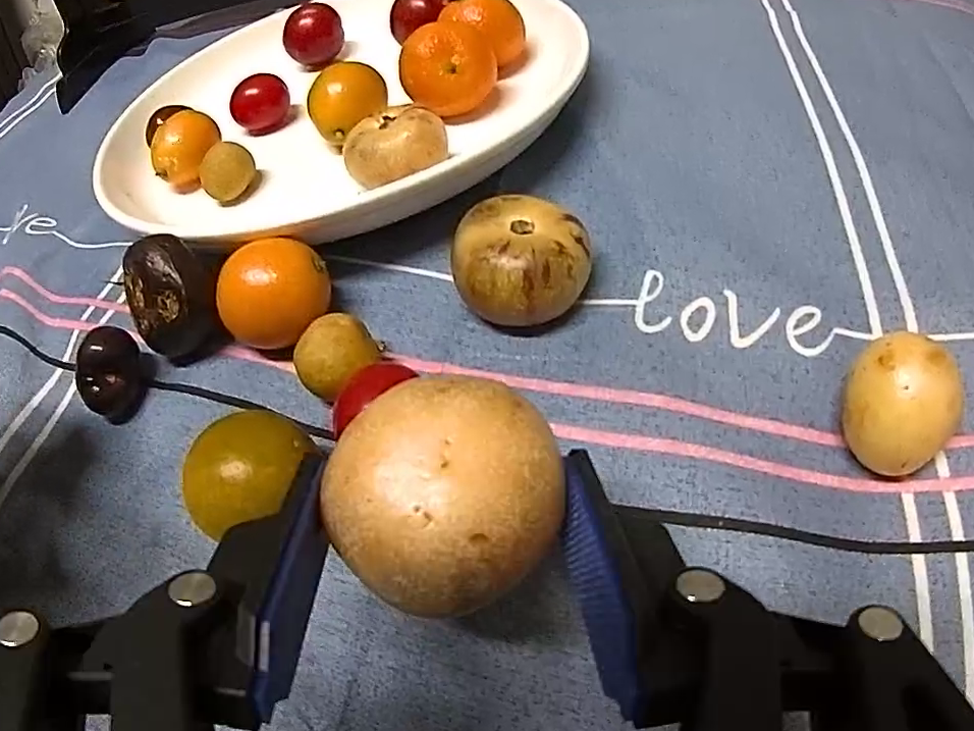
### I'm about to grab the big tan round fruit at x=443, y=488. How wide is it?
1.6 inches

### dist the big tan round fruit at x=443, y=488 to the yellow-green fruit at x=239, y=465?
2.9 inches

### Quick one: the big tan round fruit at x=443, y=488 or the blue cloth, which is farther out from the camera?
The blue cloth

### Between the blue cloth at x=822, y=148 and the white plate at x=302, y=170, how far is it?
9.1 inches

### Please identify which of the white plate and the yellow-green fruit at x=239, y=465 is nearest the camera.
The yellow-green fruit

